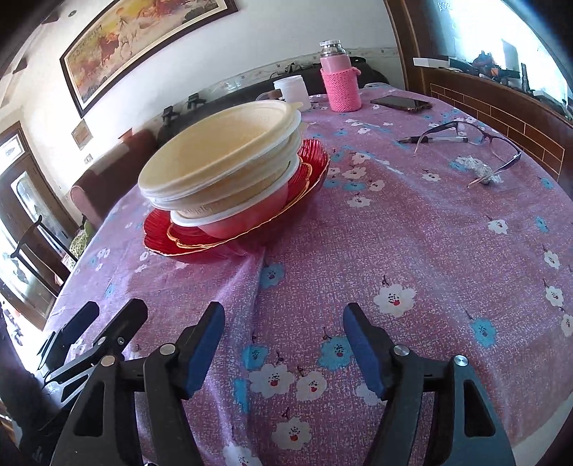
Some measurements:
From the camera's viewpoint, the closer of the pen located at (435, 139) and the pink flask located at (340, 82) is the pen.
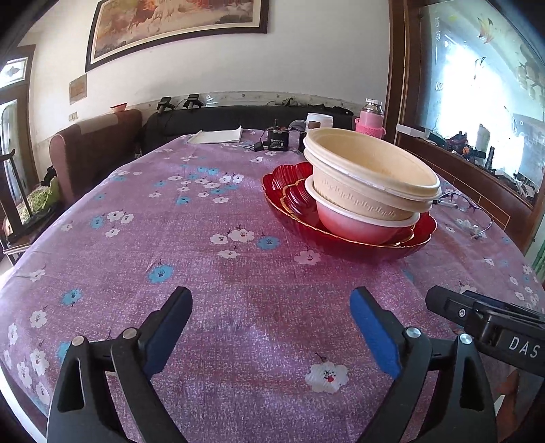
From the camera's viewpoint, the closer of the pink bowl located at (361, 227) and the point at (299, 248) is the pink bowl located at (361, 227).
